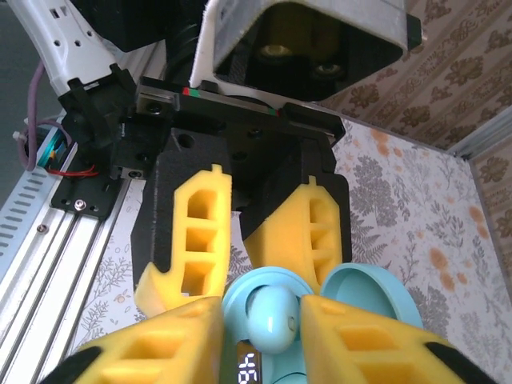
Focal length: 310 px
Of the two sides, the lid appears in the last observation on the right.
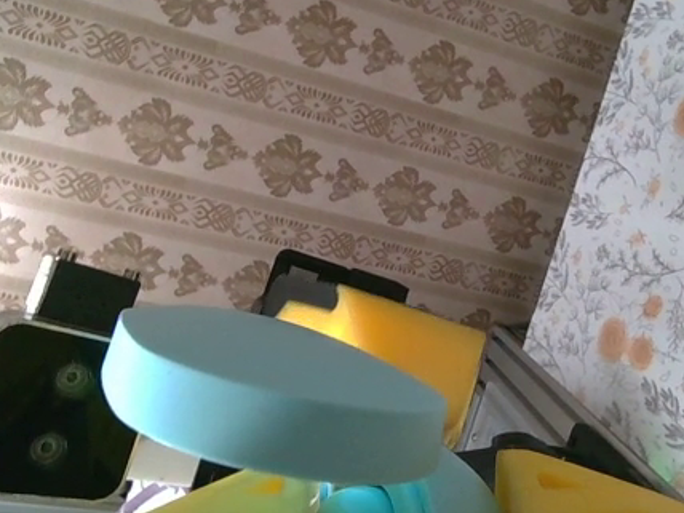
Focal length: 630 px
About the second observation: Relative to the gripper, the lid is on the left.
